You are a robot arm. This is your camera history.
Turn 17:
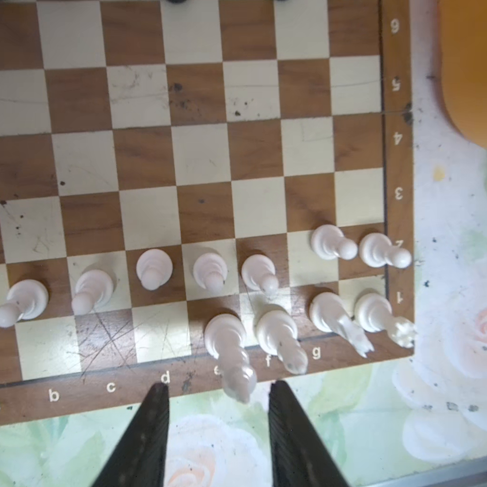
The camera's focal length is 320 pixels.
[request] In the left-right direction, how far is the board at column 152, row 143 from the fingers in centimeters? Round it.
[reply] 3 cm left or so.
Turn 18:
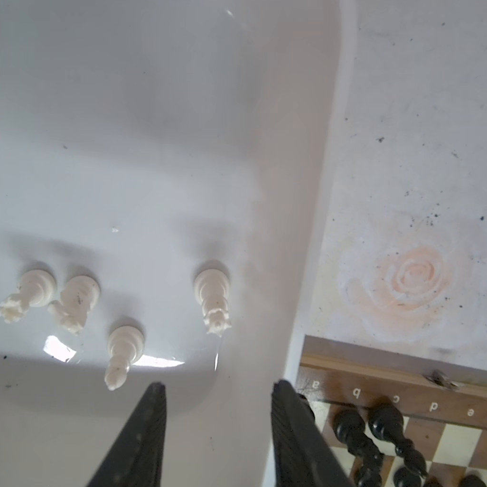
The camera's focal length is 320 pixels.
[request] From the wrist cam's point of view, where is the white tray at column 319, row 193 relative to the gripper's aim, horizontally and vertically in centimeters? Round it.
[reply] Shift it 3 cm right and 5 cm up.
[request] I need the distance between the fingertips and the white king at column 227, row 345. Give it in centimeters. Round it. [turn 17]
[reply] Distance is 4 cm.
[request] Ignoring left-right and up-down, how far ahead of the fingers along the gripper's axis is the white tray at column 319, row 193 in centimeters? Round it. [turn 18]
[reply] 4 cm ahead.
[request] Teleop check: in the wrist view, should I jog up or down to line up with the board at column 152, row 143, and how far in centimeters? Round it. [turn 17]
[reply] The board at column 152, row 143 is 5 cm up.
